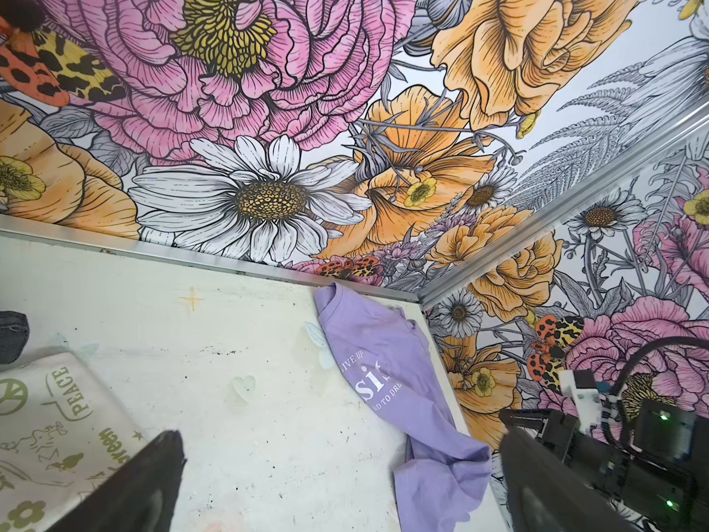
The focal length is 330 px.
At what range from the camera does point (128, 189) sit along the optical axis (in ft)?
1.292

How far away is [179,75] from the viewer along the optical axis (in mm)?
314

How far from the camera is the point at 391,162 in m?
0.491

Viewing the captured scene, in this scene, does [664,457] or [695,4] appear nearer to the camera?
[664,457]

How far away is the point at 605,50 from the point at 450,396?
25.03 inches

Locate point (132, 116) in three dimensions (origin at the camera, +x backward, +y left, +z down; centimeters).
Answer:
(-32.9, 23.1, -14.5)

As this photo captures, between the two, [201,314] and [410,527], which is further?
[410,527]

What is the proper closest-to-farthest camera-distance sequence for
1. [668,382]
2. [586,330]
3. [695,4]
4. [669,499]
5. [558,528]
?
1. [558,528]
2. [669,499]
3. [695,4]
4. [668,382]
5. [586,330]

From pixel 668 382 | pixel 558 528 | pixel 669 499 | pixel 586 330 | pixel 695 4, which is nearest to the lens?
pixel 558 528

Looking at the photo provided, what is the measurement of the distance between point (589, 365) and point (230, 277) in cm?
69.9

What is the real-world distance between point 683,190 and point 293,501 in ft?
2.619

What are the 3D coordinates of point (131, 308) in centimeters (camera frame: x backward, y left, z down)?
(-39.4, 27.6, 4.9)

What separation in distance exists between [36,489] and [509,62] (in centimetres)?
59.3

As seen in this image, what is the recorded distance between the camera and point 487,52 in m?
0.396

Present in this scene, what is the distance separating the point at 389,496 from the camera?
510mm

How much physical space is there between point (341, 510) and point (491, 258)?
0.611 metres

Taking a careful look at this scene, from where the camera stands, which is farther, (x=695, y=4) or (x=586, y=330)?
(x=586, y=330)

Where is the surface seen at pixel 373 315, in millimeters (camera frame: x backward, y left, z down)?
(-657, -37, 92)

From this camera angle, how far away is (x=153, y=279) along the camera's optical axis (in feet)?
1.408

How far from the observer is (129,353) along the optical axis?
36.7cm

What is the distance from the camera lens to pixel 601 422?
446 millimetres

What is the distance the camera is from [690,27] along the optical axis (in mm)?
458

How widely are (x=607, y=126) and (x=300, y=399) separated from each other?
2.185ft
